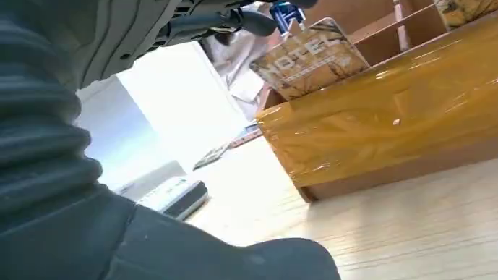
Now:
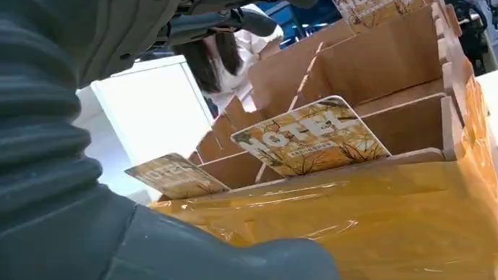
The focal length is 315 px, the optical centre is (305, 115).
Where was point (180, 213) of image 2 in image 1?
[304, 109]
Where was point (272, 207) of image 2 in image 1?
[433, 66]
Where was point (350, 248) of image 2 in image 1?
out of view
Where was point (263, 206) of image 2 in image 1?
[423, 67]
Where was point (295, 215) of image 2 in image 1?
[464, 67]
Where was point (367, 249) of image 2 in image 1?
out of view
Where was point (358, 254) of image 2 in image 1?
out of view
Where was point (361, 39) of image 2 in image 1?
out of view
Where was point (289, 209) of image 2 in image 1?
[456, 62]
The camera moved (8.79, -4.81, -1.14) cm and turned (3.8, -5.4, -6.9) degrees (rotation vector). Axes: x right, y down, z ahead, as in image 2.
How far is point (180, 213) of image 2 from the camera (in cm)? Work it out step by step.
Same point in image 1: (304, 109)
Lens distortion: small
Without the rotation = (304, 109) rotated by (-3.8, 5.4, 6.9) degrees = (333, 132)
Disparity in x = 333 − 180 = 153 px
Pixels from centre = 333 − 305 = 28 px
Depth = (focal length × move right − pixels from centre × move ahead) / disparity = (315 × 8.79 − 28 × (-1.14)) / 153 = (2768.85 − (-31.92)) / 153 = 2800.77 / 153 = 18.3 cm
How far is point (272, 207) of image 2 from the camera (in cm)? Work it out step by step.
Same point in image 1: (433, 66)
Lens distortion: small
Without the rotation = (433, 66) rotated by (-3.8, 5.4, 6.9) degrees = (472, 104)
Disparity in x = 472 − 272 = 200 px
Pixels from centre = 472 − 305 = 167 px
Depth = (focal length × move right − pixels from centre × move ahead) / disparity = (315 × 8.79 − 167 × (-1.14)) / 200 = (2768.85 − (-190.38)) / 200 = 2959.23 / 200 = 14.8 cm
